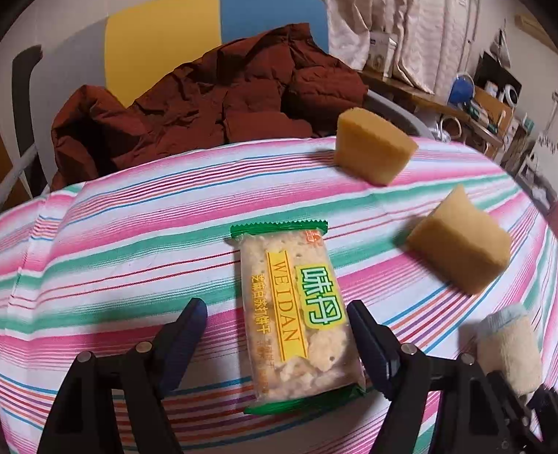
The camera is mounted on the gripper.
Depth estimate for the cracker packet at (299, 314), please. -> approx. 97 mm
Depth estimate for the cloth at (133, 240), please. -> approx. 139 mm
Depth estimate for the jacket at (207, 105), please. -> approx. 556 mm
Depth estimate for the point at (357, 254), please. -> approx. 148 mm
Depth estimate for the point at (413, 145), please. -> approx. 166 mm
